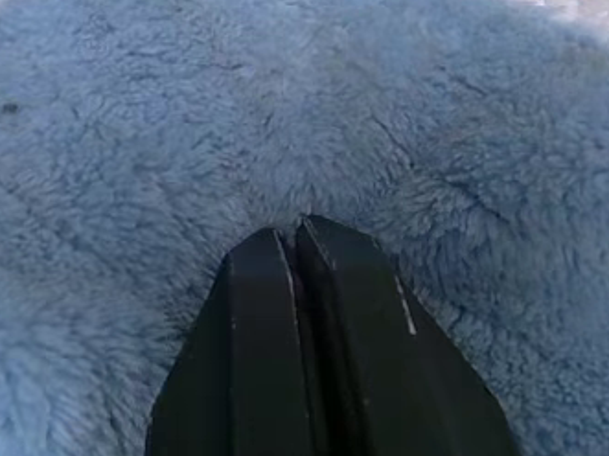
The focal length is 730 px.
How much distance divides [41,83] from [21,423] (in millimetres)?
43

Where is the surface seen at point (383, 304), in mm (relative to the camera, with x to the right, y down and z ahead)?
(8, 7, 72)

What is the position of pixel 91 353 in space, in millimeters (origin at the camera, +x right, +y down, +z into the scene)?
(-23, 14, 76)

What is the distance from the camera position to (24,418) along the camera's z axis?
0.069 metres

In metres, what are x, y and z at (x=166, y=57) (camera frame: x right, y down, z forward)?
(-0.019, -0.023, 0.097)

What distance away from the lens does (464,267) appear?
0.305 feet

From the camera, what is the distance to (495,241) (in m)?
0.094

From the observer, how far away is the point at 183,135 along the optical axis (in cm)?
9.4

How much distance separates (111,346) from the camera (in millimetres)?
78

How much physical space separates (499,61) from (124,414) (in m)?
0.067

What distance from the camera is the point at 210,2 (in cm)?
10.1

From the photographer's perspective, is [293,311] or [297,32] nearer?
[293,311]

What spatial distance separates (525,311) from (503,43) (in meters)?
0.037

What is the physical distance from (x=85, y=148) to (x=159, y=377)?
3.1 cm

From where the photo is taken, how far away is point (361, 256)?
0.256 feet

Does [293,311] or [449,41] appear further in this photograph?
[449,41]

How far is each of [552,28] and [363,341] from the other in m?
0.057

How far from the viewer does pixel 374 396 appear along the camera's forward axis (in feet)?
0.208

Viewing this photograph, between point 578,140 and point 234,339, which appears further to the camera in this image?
point 578,140

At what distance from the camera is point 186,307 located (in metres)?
0.085
